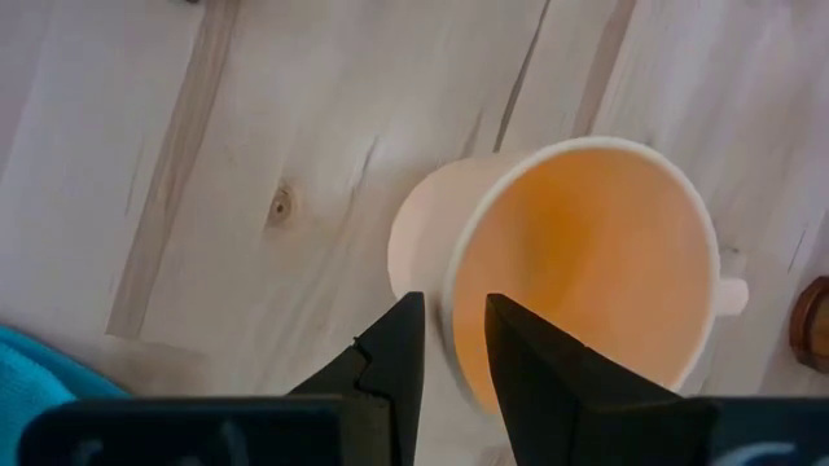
Prompt: If the handle and the cup got mixed up and traded places, where would the handle sit relative to the cup afterward, right or left?
[a] left [b] right
Response: a

Prompt: To touch the handle and then the cup, should the gripper travel to the right or left?
[a] right [b] left
Response: b

